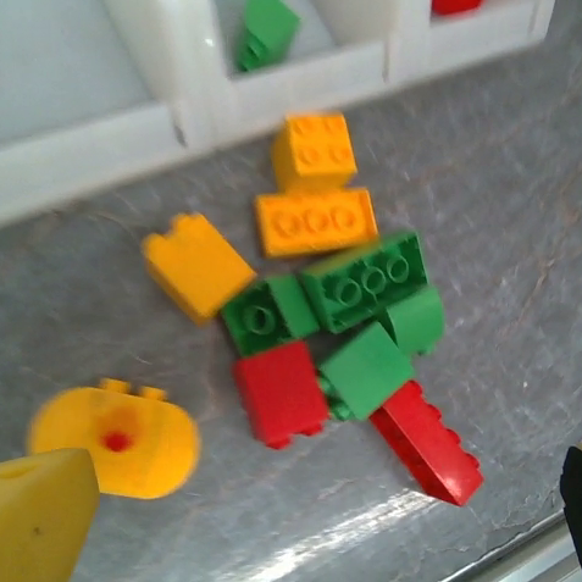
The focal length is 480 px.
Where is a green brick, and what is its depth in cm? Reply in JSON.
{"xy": [358, 281], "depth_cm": 24.6}
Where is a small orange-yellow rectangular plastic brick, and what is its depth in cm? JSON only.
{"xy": [193, 262], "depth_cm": 21.4}
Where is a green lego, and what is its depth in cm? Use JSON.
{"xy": [271, 314], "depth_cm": 22.8}
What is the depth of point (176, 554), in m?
0.216
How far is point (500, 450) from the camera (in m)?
0.278
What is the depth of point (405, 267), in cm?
25.5
